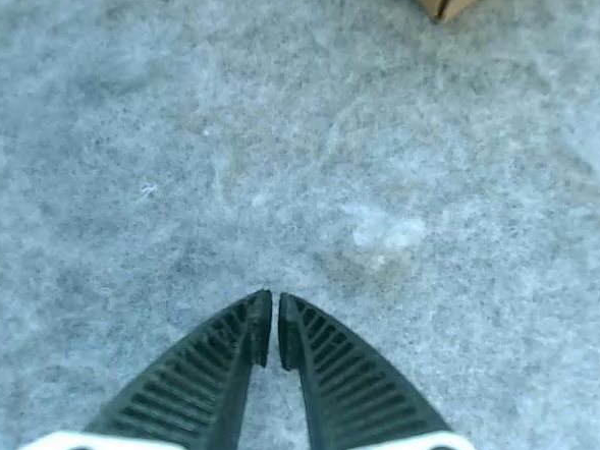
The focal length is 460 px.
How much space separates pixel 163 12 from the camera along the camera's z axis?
0.507ft

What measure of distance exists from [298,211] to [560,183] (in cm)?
7.9

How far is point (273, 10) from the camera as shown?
0.497 ft

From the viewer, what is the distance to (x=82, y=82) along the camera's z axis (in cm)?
15.3

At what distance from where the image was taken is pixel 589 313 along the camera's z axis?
0.13 meters

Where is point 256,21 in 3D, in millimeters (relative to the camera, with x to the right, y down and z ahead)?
(-14, -67, 151)

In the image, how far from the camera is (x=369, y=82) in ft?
0.48

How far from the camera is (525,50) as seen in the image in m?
0.14

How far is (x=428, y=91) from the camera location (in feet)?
0.47

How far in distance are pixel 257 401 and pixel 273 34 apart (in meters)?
0.12

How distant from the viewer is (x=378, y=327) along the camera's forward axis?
13.5 cm

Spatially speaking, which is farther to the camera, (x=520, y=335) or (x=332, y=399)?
(x=520, y=335)

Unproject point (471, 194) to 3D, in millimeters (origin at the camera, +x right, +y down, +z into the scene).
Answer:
(52, -9, 139)

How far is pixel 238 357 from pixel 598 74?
0.14 metres

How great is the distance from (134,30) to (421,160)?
10.4 centimetres

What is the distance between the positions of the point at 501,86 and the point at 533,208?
39 millimetres

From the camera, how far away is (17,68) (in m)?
0.16

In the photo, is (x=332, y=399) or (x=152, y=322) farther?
(x=152, y=322)

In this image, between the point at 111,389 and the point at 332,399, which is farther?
the point at 111,389

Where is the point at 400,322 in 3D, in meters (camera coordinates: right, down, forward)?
(0.030, 0.029, 0.135)

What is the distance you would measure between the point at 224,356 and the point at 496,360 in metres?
0.08
